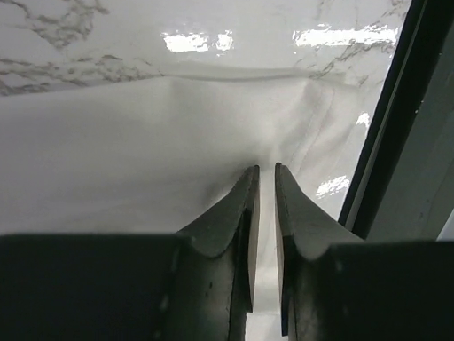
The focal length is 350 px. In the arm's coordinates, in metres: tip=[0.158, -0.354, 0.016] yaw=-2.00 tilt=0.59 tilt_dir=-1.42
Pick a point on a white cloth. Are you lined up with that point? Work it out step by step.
White cloth: pixel (135, 155)
Going straight down, the gripper lands at: (264, 172)
Error right in the picture ~ -0.049 m
Error up in the picture ~ 0.027 m
Picture right, in the arm's axes = (cos(yaw), sin(yaw)) = (cos(-2.00), sin(-2.00)) = (-0.416, -0.909)
Picture up, in the arm's axes = (-sin(yaw), cos(yaw)) = (0.909, -0.416)
Move = error right * picture right + error up * picture up = -0.049 * (-0.416, -0.909) + 0.027 * (0.909, -0.416) = (0.045, 0.033) m
Target = tip + move = (0.158, -0.354) + (0.045, 0.033) = (0.203, -0.321) m
Length of the move = sqrt(0.045**2 + 0.033**2) = 0.056 m
Lined up (within 0.02 m)? 0.056 >= 0.02, so no
